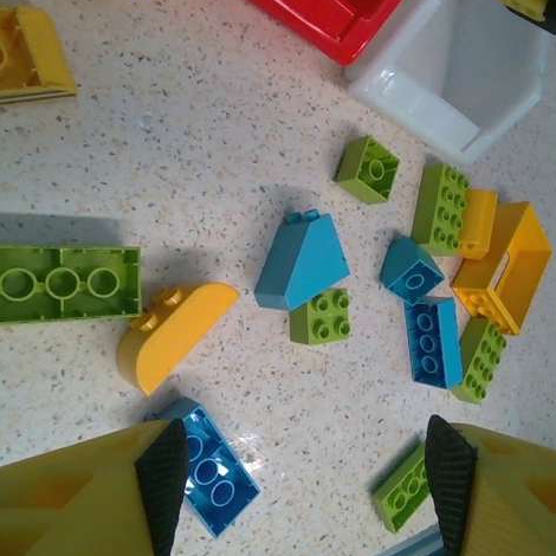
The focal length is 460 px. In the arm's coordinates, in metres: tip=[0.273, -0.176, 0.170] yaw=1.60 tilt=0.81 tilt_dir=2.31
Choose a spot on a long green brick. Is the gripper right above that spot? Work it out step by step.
Long green brick: at (57, 283)
Spot straight below the gripper: (102, 352)
Error right in the picture ≈ -0.023 m
Error up in the picture ≈ 0.033 m
Picture right, in the arm's axes = (cos(yaw), sin(yaw)) = (cos(1.60), sin(1.60)) = (-0.029, 1.000)
Picture up, in the arm's axes = (-sin(yaw), cos(yaw)) = (-1.000, -0.029)
Move = error right × picture right + error up × picture up = -0.023 × (-0.029, 1.000) + 0.033 × (-1.000, -0.029) = (-0.032, -0.024) m
New position = tip + move = (0.273, -0.176) + (-0.032, -0.024) = (0.241, -0.200) m
Length of the move = √((-0.032)² + (-0.024)²) = 0.040 m
Lined up (within 0.02 m)? 0.040 ≥ 0.02, so no
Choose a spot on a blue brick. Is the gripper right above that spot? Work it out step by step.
Blue brick: at (213, 478)
Spot straight below the gripper: (102, 352)
Error right in the picture ≈ 0.048 m
Error up in the picture ≈ -0.064 m
Picture right, in the arm's axes = (cos(yaw), sin(yaw)) = (cos(1.60), sin(1.60)) = (-0.029, 1.000)
Picture up, in the arm's axes = (-sin(yaw), cos(yaw)) = (-1.000, -0.029)
Move = error right × picture right + error up × picture up = 0.048 × (-0.029, 1.000) + (-0.064) × (-1.000, -0.029) = (0.063, 0.050) m
New position = tip + move = (0.273, -0.176) + (0.063, 0.050) = (0.336, -0.126) m
Length of the move = √(0.063² + 0.050²) = 0.080 m
Lined up (within 0.02 m)? 0.080 ≥ 0.02, so no
